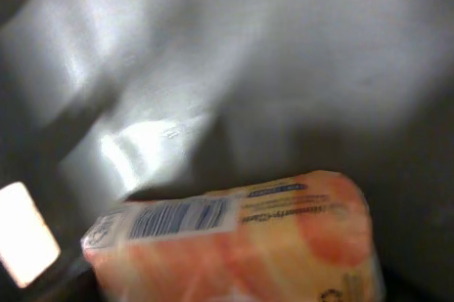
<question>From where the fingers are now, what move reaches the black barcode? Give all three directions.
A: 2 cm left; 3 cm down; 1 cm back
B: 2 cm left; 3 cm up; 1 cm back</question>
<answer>B</answer>
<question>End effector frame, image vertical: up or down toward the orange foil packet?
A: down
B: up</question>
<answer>B</answer>
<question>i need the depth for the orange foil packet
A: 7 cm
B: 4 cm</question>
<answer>A</answer>
